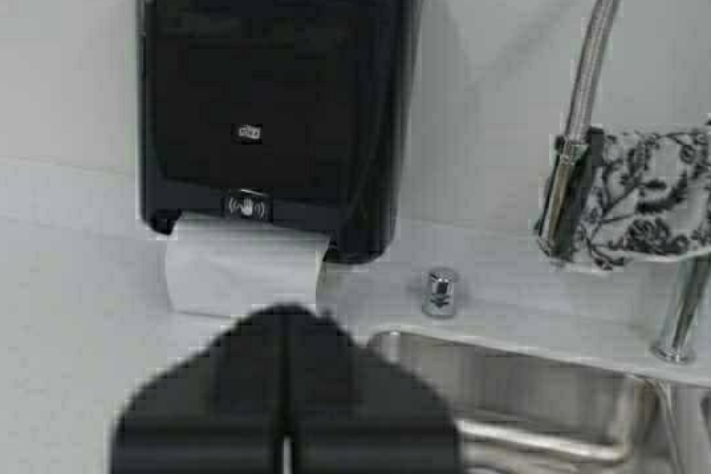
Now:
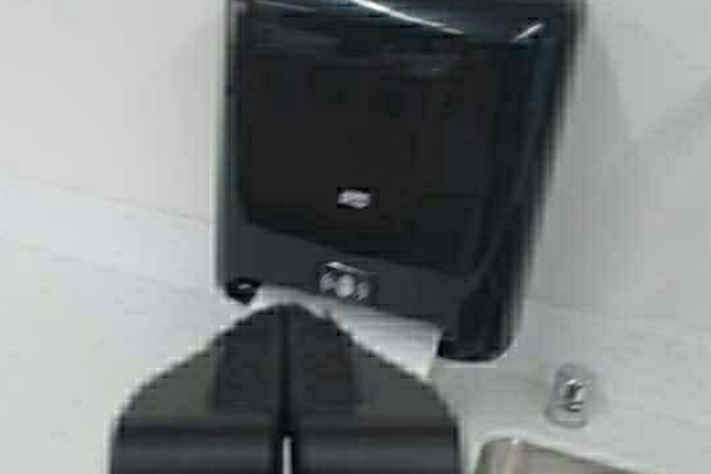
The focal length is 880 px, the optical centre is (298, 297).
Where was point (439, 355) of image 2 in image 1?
[325, 260]
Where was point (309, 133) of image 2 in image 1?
[211, 81]
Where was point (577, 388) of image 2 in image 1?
[446, 285]
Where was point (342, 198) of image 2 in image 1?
[238, 133]
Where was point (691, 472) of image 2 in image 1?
[539, 345]
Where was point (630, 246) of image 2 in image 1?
[480, 167]
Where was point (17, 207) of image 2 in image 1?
out of view
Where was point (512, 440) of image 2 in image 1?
[393, 331]
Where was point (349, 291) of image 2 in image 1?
[251, 210]
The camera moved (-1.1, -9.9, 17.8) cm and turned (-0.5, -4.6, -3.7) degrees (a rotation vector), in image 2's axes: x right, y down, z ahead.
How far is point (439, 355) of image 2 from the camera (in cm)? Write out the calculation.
Match in image 1: (325, 260)
Lens distortion: small
Without the rotation = (325, 260) rotated by (0.5, 4.6, 3.7) degrees = (399, 256)
Shift in y = 256 - 355 = -99 px
Pixels from centre = 256 - 297 = -41 px
Depth = (focal length * move down - pixels from centre * move ahead) / shift = (880 * (-9.9) - (-41) * 17.8) / (-99) = (-8712 - (-729.8)) / (-99) = -7982.2 / (-99) = 80.6 cm
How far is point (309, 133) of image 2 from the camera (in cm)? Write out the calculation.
Match in image 1: (211, 81)
Lens distortion: small
Without the rotation = (211, 81) rotated by (0.5, 4.6, 3.7) degrees = (296, 71)
Shift in y = 71 - 133 = -62 px
Pixels from centre = 71 - 297 = -226 px
Depth = (focal length * move down - pixels from centre * move ahead) / shift = (880 * (-9.9) - (-226) * 17.8) / (-62) = (-8712 - (-4022.8)) / (-62) = -4689.2 / (-62) = 75.6 cm
